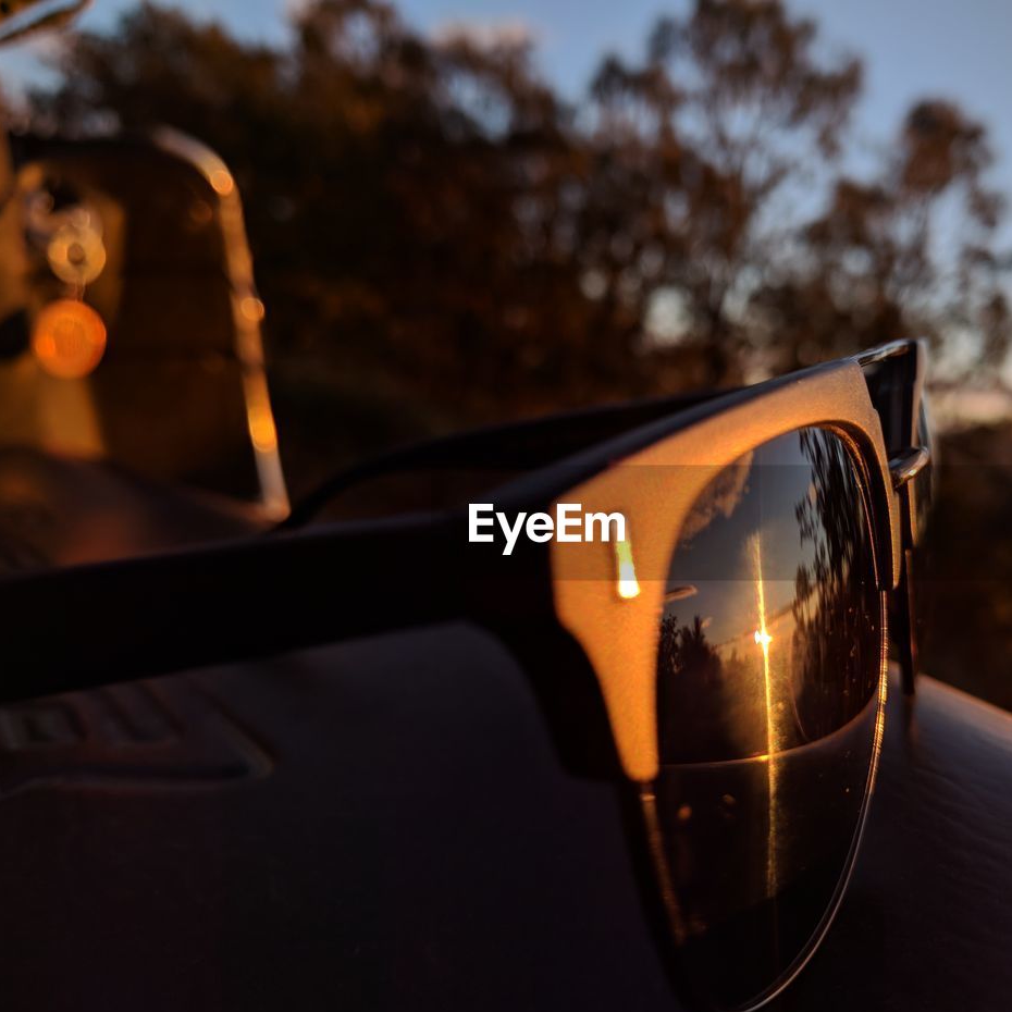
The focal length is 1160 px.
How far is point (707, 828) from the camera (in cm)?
7.9
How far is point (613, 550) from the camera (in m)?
0.072
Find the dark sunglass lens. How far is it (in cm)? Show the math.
Pixel: (764, 712)
Edges: (735, 1009), (793, 432)
Span in pixels = √((793 - 735)² + (1009 - 432)²) = 580 px
Actual span ≈ 4.1 cm
Depth = focal length · actual span / span in pixels = 1160 · 4.1 / 580 = 8.2 cm
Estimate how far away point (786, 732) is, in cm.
8.4
